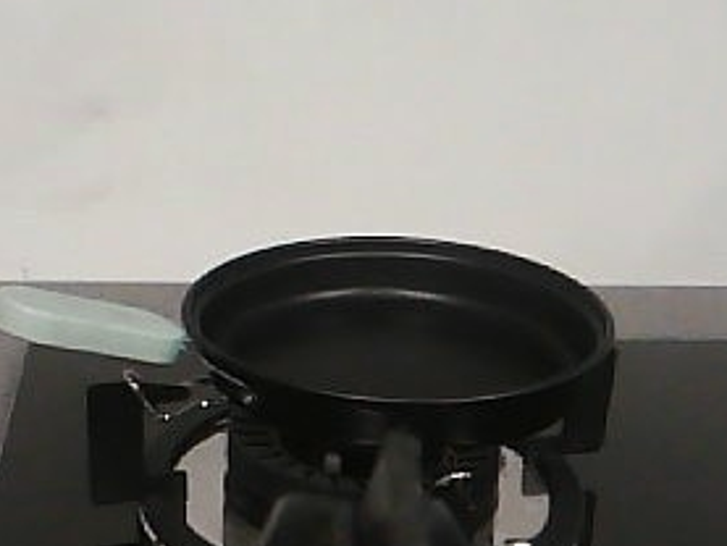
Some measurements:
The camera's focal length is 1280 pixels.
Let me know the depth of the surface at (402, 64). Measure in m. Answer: Roughly 0.736 meters.
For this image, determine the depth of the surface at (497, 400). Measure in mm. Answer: Roughly 423 millimeters.
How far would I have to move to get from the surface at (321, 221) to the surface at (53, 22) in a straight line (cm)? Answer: Roughly 18.9 centimeters.
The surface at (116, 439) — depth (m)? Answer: Roughly 0.477 meters.
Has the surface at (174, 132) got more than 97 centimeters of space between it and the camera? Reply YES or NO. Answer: NO.
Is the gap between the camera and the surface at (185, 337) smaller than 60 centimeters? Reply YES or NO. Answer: YES.
